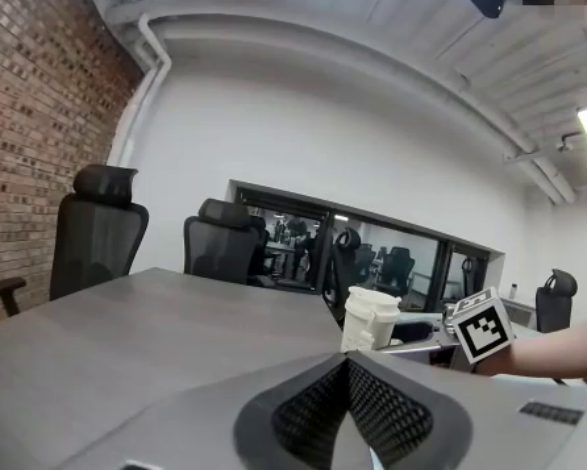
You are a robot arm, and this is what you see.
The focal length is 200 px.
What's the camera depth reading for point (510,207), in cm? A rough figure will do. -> 178cm
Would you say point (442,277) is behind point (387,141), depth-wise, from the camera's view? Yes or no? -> yes
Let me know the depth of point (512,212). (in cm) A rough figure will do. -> 178cm
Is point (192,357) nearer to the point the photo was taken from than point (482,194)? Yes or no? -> yes
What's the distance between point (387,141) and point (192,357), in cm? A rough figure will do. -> 210cm
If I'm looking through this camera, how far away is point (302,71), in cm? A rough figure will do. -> 169cm
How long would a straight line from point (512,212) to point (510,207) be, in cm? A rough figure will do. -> 11cm
